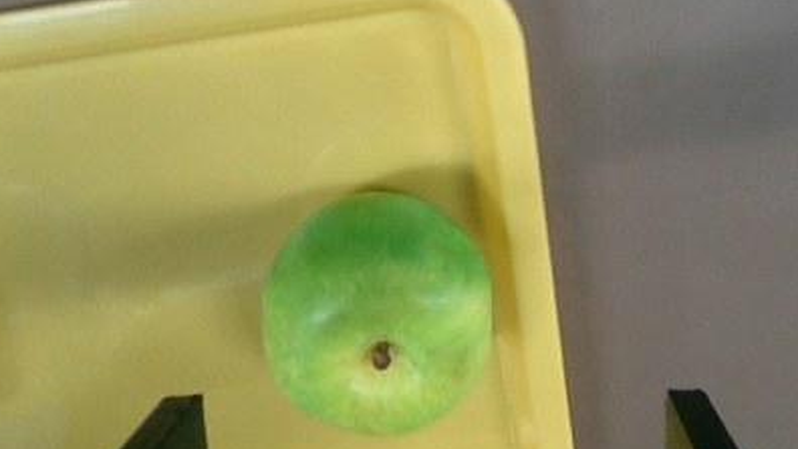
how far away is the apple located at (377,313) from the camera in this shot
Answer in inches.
Approx. 10.0 in
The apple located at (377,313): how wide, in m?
Approx. 0.078 m
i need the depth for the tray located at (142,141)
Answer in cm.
Approx. 28.7 cm
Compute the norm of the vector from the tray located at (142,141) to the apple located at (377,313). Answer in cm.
Approx. 11.3 cm
